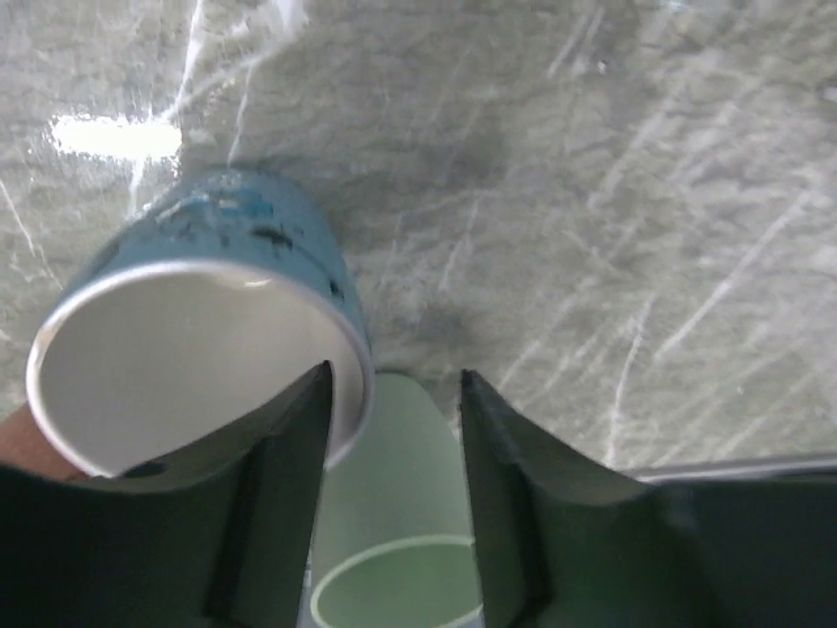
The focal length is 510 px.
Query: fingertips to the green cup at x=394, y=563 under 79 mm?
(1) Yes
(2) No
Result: 2
